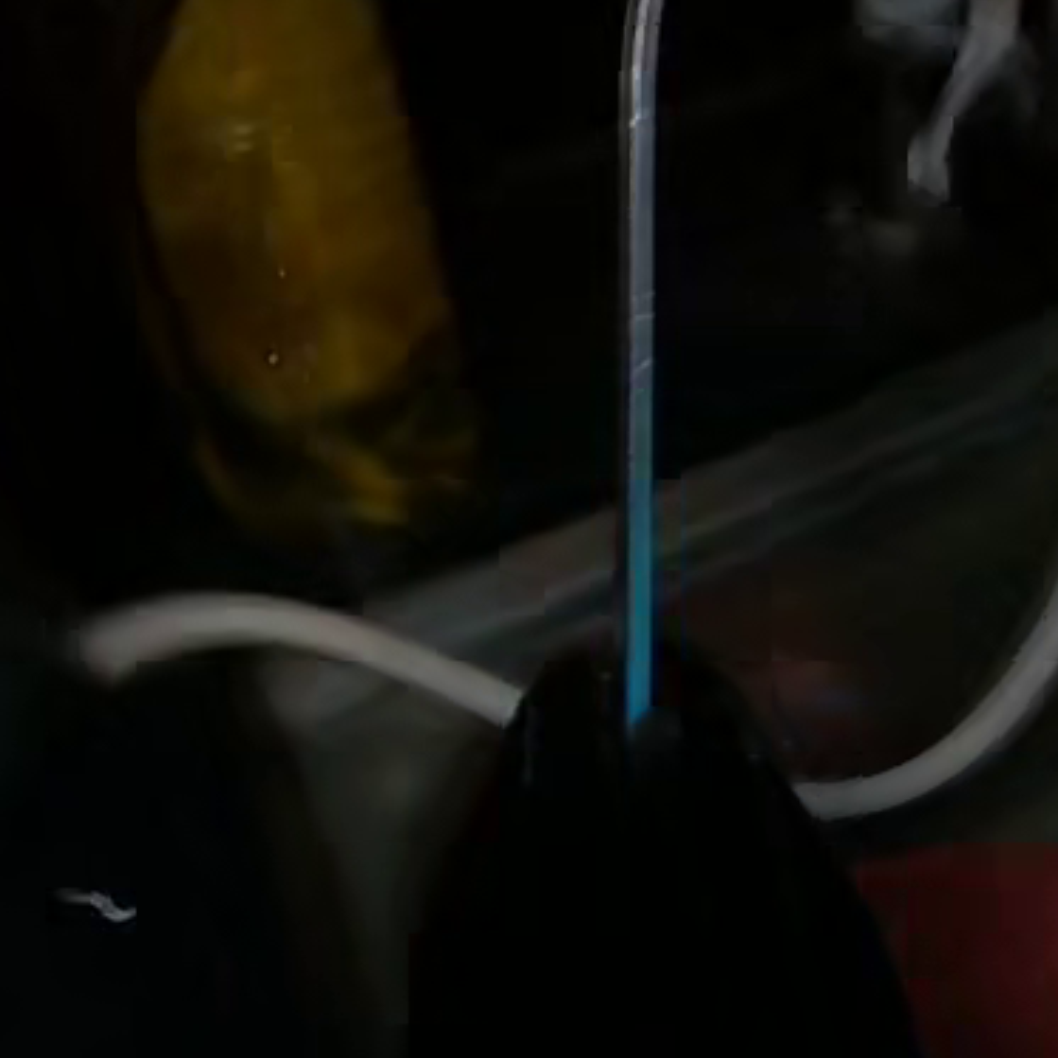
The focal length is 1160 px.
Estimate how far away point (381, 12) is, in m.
0.278
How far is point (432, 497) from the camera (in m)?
0.333
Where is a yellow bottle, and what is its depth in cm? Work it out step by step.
Pixel: (287, 270)
Edge pixels: (150, 242), (421, 180)
Size in the image = √((421 - 150)² + (242 - 180)²) = 278 px
Actual size ≈ 7.1 cm
Distance from the camera = focal length × actual size / size in the image = 1160 × 7.1 / 278 = 29.6 cm
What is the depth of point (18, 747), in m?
0.267
